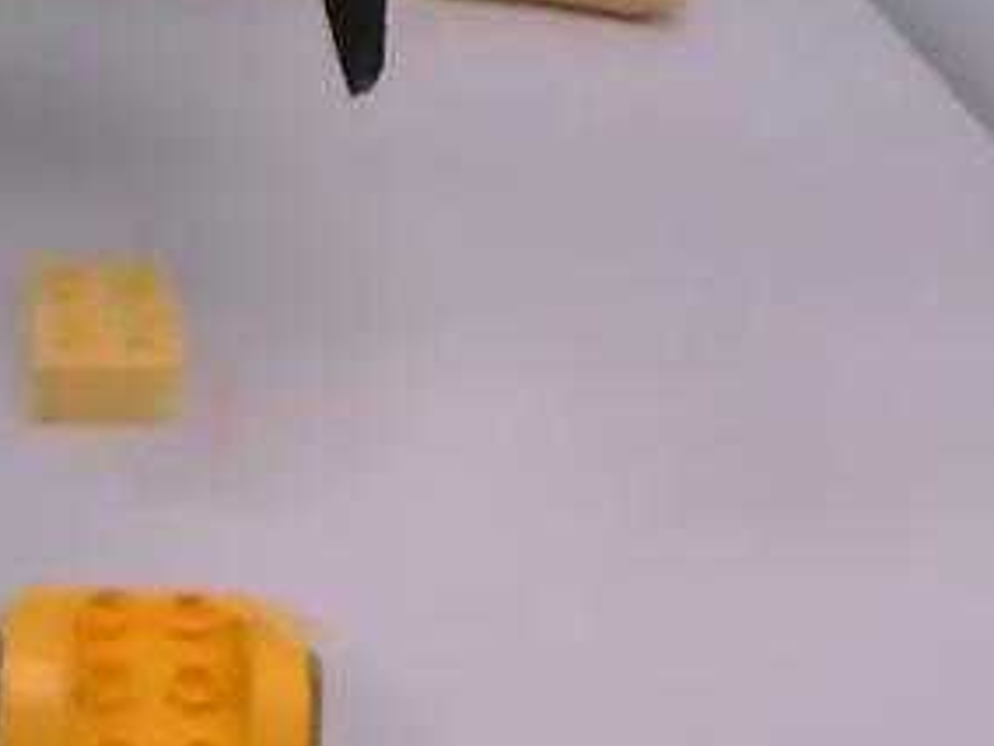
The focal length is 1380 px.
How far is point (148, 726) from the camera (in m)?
0.242
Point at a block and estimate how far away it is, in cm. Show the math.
Location: (103, 344)
Edges: (103, 257), (103, 422)
Span in the image = 422 - 257 = 165 px
Physical span ≈ 4.0 cm
Distance from the camera = focal length × physical span / span in the image = 1380 × 4.0 / 165 = 33.5 cm
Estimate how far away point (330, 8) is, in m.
0.259
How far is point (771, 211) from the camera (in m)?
0.486
